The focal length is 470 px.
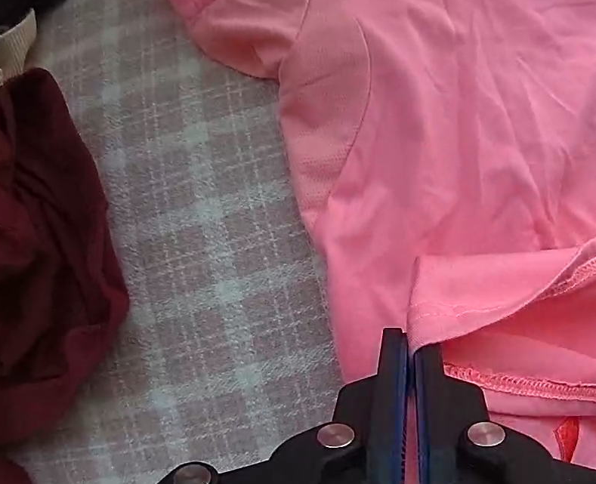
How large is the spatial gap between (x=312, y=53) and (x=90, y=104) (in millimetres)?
133

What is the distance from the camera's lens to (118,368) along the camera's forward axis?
8.93 inches

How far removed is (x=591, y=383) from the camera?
0.174 metres

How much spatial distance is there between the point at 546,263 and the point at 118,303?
197 millimetres

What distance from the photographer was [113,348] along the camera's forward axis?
0.228 meters

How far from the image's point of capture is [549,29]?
22.6 centimetres

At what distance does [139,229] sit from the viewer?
234 mm

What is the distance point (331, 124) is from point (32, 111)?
0.159m

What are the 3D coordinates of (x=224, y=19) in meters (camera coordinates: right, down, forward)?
(-0.044, -0.115, 0.227)

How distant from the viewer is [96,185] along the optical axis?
0.696 ft

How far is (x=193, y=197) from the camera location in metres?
0.235

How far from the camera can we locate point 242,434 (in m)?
0.219

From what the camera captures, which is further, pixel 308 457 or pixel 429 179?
pixel 429 179

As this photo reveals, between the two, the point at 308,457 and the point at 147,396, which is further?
the point at 147,396

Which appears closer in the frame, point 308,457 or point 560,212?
point 308,457

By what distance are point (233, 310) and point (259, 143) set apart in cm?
8.5

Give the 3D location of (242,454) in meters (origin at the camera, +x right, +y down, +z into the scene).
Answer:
(-0.033, 0.105, 0.218)

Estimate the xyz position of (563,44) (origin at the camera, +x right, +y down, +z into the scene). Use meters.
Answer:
(0.151, -0.118, 0.225)

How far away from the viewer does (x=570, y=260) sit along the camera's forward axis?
0.549 ft

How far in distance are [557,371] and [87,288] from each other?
0.733ft

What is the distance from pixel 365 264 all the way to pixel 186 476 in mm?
153
